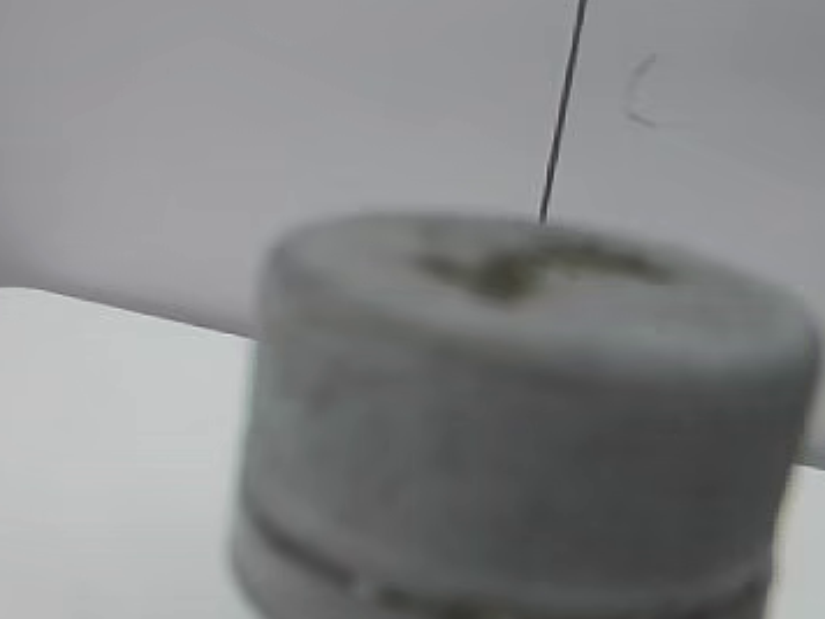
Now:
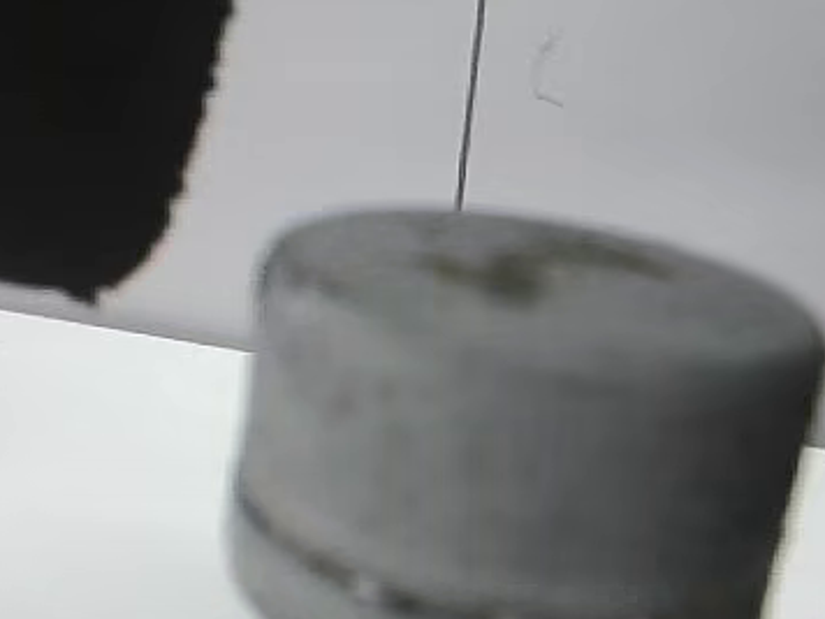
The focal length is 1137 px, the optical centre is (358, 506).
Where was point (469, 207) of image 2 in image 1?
[551, 223]
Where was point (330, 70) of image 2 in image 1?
[421, 80]
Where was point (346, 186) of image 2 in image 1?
[429, 196]
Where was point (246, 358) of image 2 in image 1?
hidden
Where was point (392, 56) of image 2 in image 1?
[485, 69]
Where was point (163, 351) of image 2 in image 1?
[237, 348]
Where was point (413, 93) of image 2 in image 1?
[503, 107]
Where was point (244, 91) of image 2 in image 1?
[334, 96]
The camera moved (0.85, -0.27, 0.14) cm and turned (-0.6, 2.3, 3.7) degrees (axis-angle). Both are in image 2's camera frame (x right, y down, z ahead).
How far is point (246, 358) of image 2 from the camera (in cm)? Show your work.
Match in image 1: hidden, so can't triangulate
Estimated depth: about 56.9 cm
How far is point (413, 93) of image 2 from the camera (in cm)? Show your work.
Match in image 1: (503, 107)
Lens distortion: small
Without the rotation = (503, 107) rotated by (0.6, -2.3, -3.7) degrees = (431, 88)
Shift in x = 431 - 413 = 18 px
Pixels from centre = 431 - 358 = 73 px
Depth = (focal length * move right - pixels from centre * move ahead) / shift = (1137 * 0.85 - 73 * 0.14) / 18 = (966.45 - 10.22) / 18 = 956.23 / 18 = 53.1 cm
